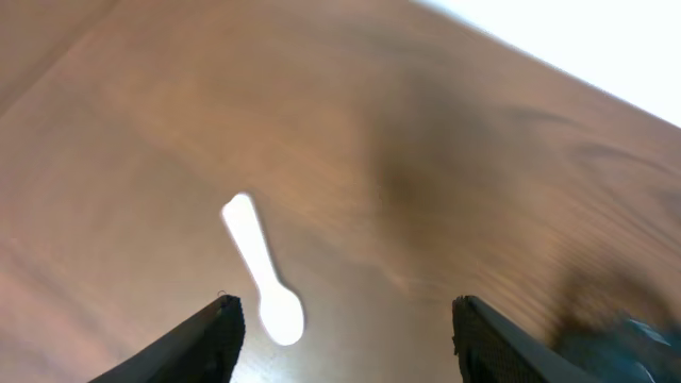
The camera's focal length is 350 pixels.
The distance from the camera to pixel (419, 71) minus the distance to pixel (238, 332) comes out to 33.0 centimeters.
In this image, the depth of pixel (183, 22) is roughly 43.4 centimeters.
From the look of it, pixel (154, 144) is 39.0 centimeters from the camera.
Looking through the camera, pixel (565, 189) is about 39.6 centimeters away.
Going straight from pixel (154, 144) to pixel (34, 188) covers 13.2 centimeters.
The 3D distance between pixel (419, 71) and pixel (183, 22) comes to 30.5 centimeters.
